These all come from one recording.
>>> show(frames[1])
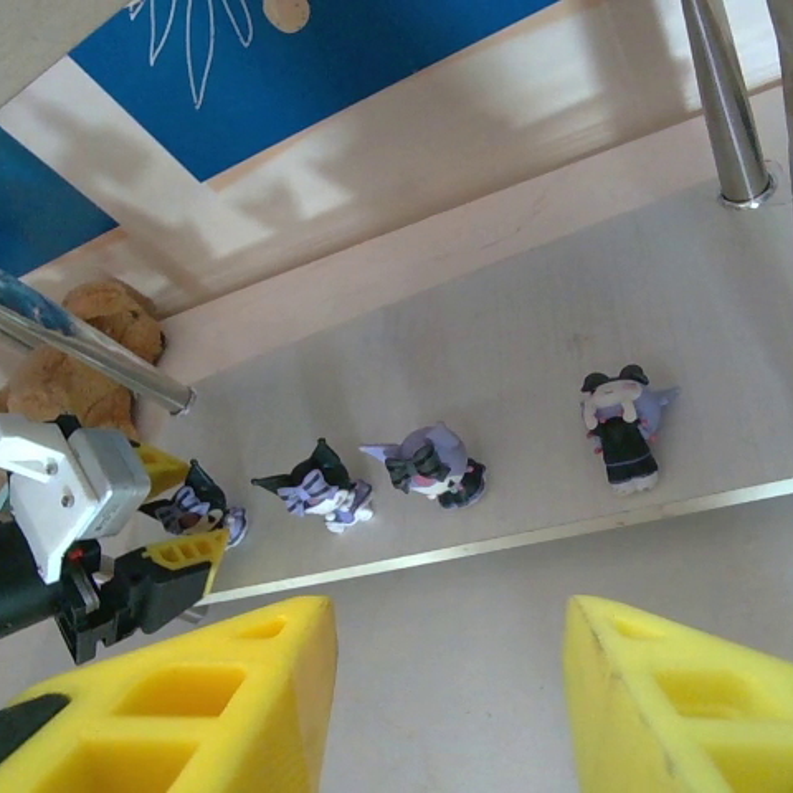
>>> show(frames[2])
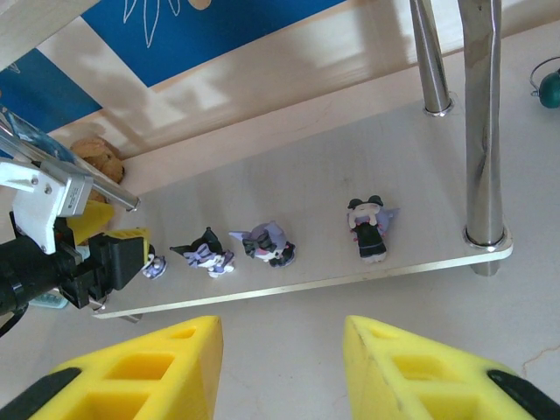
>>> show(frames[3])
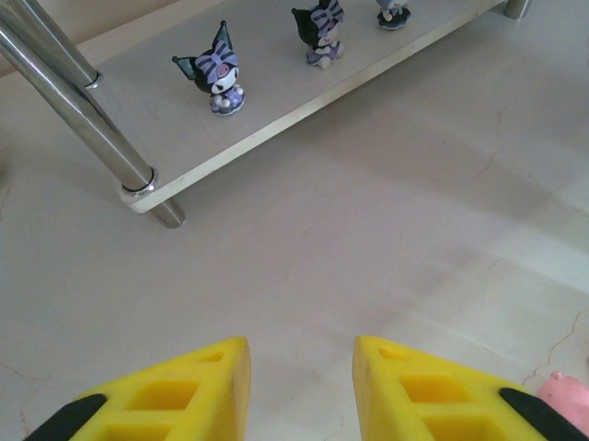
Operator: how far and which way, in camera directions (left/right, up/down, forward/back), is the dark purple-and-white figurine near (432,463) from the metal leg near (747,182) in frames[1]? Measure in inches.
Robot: 6.8 inches left, 5.9 inches down and 1.4 inches back.
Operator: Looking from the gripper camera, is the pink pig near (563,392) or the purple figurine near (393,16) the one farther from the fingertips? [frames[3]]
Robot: The purple figurine.
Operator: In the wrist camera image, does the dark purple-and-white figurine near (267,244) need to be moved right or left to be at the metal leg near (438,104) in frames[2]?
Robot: Right.
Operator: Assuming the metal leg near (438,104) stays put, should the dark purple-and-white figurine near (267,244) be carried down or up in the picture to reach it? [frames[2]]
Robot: Up.
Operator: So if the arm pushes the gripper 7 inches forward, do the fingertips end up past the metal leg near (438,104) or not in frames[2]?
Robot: Nope.
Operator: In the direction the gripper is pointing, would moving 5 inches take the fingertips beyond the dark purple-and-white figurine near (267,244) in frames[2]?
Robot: Nope.
